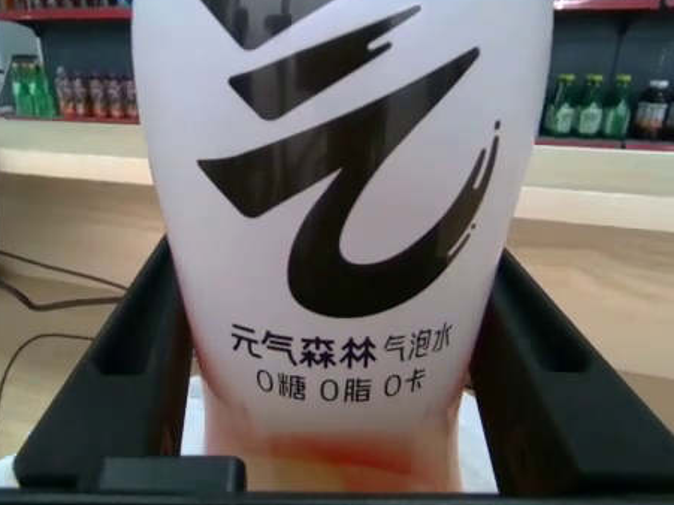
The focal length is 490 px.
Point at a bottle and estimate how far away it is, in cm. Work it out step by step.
Position in the image: (588, 121)
Edge pixels: (586, 136), (598, 75)
Apparent span = sqrt((598 - 586)^2 + (136 - 75)^2) = 62 px
Actual span ≈ 19.6 cm
Distance from the camera = focal length * actual span / apparent span = 490 * 19.6 / 62 = 154.9 cm
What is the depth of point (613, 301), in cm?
39.6
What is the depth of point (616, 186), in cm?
27.2
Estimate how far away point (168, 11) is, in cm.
6.1
